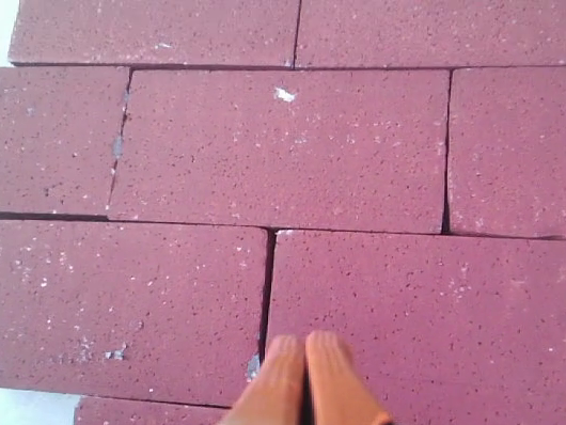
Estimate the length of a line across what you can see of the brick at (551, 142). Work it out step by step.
Real span ≈ 11.3 cm
Opposite edges: (551, 69), (551, 235)
Span in the image = 235 - 69 = 166 px
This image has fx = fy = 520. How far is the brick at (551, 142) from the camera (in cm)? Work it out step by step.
Distance = focal length * real span / span in the image = 520 * 11.3 / 166 = 35.4 cm
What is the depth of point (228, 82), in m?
0.395
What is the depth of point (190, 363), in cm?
35.4
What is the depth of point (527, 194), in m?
0.343
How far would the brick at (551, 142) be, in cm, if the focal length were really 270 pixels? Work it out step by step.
Distance = focal length * real span / span in the image = 270 * 11.3 / 166 = 18.4 cm
